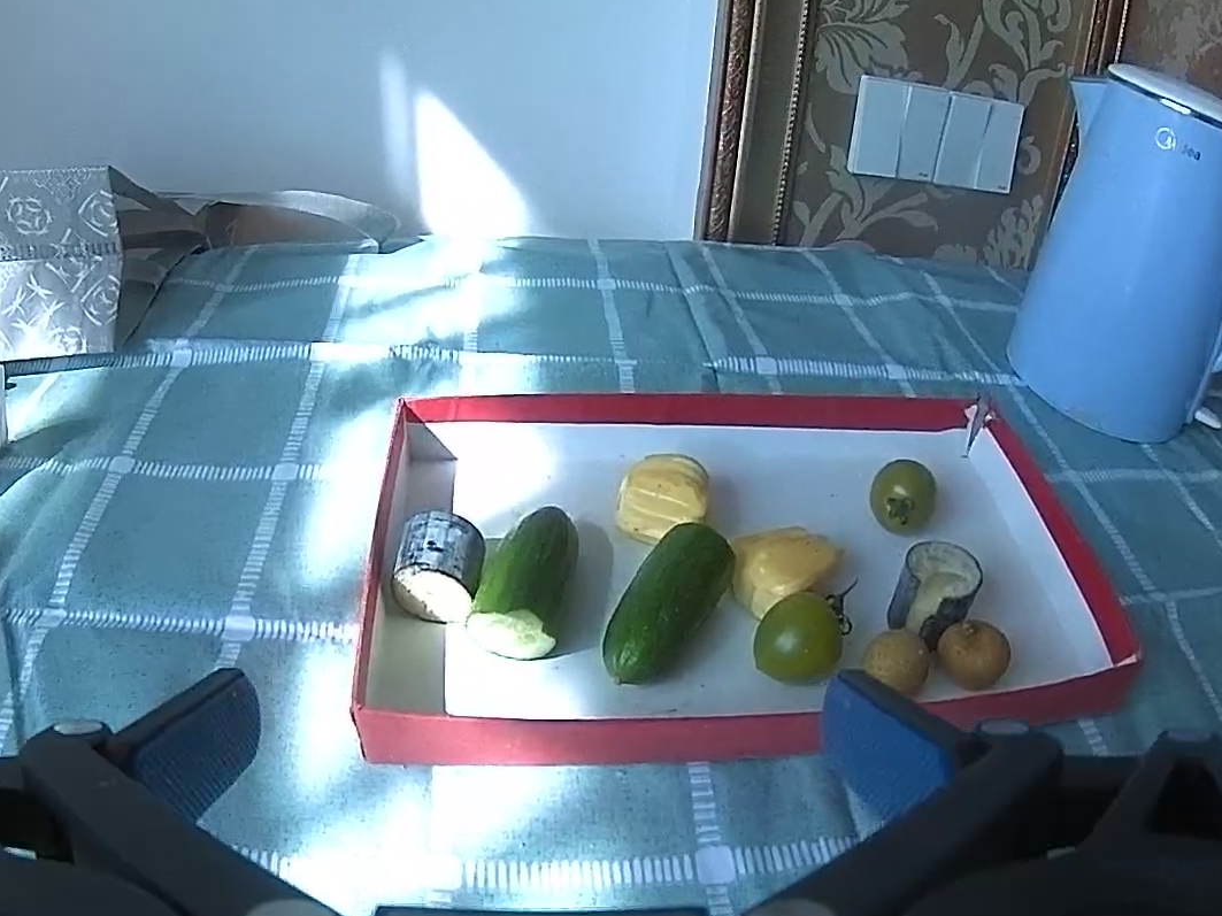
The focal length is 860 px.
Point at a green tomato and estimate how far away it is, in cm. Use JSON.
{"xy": [801, 632], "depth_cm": 30.5}
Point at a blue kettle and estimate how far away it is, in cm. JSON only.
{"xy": [1121, 337], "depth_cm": 45.3}
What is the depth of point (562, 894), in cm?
25.3
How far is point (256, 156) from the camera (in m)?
0.737
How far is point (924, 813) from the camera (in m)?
0.073
